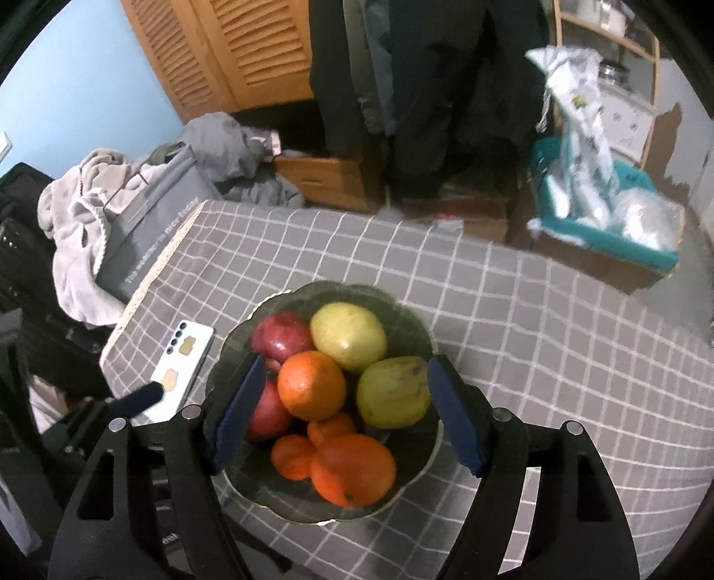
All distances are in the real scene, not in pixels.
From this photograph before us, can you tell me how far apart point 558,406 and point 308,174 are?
87.3 centimetres

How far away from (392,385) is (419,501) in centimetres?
11.7

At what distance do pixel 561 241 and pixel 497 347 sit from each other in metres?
0.288

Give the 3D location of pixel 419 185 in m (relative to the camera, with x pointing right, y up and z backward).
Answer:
(0.215, 0.301, -0.745)

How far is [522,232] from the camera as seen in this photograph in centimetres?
48.2

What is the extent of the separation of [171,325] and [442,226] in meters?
0.613

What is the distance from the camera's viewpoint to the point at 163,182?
423 millimetres

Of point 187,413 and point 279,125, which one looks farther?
point 279,125

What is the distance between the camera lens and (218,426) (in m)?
0.068

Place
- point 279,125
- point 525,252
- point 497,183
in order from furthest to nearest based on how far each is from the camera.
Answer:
point 279,125 → point 497,183 → point 525,252

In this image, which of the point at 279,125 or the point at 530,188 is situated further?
the point at 279,125

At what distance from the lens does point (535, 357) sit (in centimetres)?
21.9

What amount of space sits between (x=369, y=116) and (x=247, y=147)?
0.391m

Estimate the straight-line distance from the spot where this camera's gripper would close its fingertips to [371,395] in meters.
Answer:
0.084

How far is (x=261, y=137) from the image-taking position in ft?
2.607

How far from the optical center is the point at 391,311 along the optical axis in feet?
0.860

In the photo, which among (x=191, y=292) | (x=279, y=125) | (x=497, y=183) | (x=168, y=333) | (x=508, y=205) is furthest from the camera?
(x=279, y=125)

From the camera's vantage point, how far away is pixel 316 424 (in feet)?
0.739

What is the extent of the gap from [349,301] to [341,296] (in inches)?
0.41

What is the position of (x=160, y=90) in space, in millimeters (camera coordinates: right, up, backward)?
(-737, 793, -690)

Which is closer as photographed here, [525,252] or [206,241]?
[525,252]

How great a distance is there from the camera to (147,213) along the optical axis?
41.8 centimetres

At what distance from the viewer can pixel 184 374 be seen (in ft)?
1.020

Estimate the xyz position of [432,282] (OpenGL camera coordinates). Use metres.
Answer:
(0.100, 0.007, -0.306)

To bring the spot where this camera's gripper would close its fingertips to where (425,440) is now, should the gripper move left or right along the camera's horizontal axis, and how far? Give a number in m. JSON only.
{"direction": "right", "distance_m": 0.064}

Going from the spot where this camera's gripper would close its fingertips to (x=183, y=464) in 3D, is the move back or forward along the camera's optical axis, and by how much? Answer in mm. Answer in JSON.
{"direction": "back", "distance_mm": 79}

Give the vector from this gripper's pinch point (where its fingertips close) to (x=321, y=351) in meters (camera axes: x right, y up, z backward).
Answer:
(-0.023, -0.021, -0.119)
